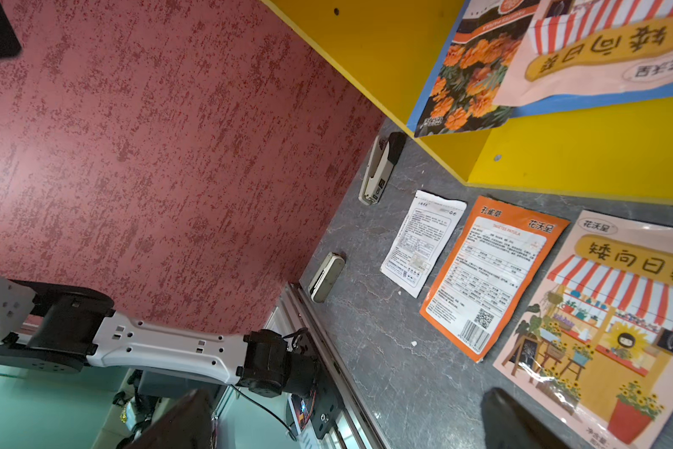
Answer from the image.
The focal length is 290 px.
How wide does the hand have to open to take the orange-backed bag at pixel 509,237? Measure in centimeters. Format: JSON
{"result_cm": 10.0}
